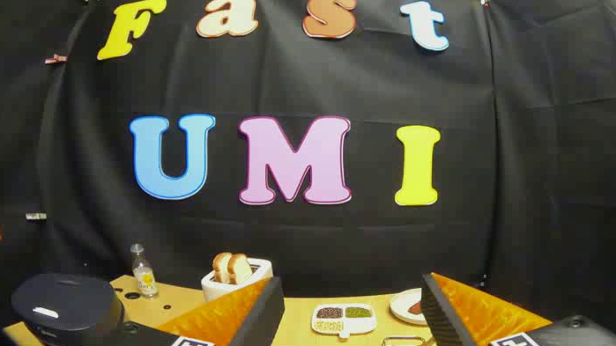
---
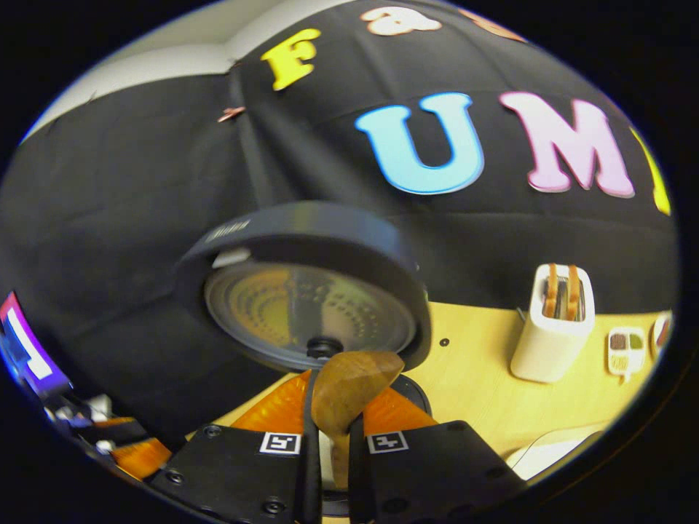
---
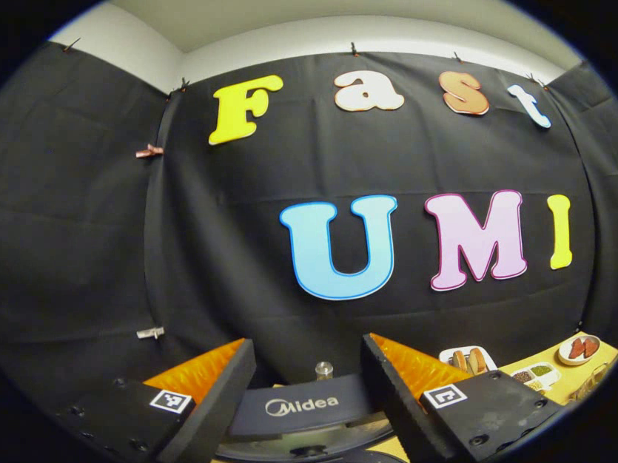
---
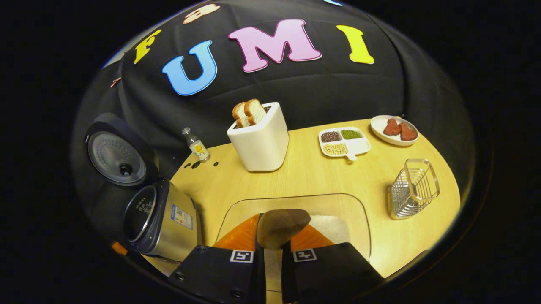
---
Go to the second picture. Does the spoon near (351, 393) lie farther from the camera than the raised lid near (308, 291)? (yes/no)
No
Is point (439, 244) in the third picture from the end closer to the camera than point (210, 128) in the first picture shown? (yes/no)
Yes
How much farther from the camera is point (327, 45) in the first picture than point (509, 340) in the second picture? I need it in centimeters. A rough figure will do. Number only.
51
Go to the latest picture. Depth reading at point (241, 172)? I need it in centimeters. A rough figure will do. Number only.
44
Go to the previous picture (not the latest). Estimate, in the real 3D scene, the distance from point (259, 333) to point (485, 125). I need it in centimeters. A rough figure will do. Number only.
109
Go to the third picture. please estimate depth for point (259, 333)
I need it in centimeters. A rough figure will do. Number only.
65
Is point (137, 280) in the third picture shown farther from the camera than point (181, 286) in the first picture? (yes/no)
No
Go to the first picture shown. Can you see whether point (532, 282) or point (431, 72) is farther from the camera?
point (431, 72)
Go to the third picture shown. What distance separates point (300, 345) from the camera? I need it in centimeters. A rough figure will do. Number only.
63
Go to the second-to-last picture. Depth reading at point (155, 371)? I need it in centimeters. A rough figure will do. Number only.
57
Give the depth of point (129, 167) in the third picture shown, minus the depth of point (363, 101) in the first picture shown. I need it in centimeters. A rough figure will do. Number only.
-28
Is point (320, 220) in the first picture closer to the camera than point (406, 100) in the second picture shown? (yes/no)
No
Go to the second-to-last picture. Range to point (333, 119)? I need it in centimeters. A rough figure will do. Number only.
70
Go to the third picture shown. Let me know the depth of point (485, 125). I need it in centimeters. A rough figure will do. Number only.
56
